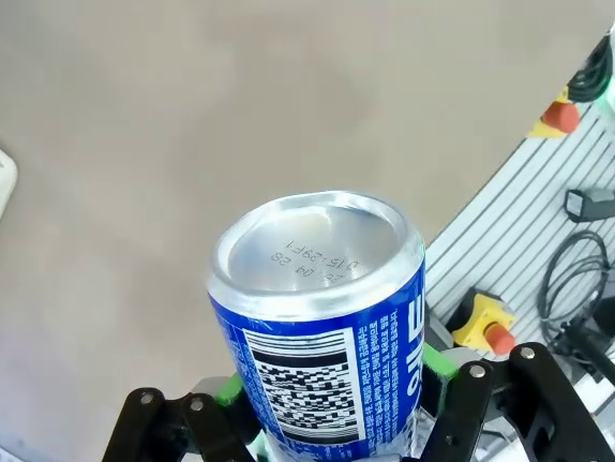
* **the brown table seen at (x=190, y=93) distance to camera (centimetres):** 27.1
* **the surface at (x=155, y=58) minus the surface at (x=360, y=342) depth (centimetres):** 17.4
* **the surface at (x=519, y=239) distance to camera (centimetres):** 55.2
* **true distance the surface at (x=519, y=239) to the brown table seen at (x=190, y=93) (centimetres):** 51.9
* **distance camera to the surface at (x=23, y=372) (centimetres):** 34.3
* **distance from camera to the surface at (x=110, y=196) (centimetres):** 29.1
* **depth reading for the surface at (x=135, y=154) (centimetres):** 28.2
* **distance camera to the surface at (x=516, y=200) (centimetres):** 52.2
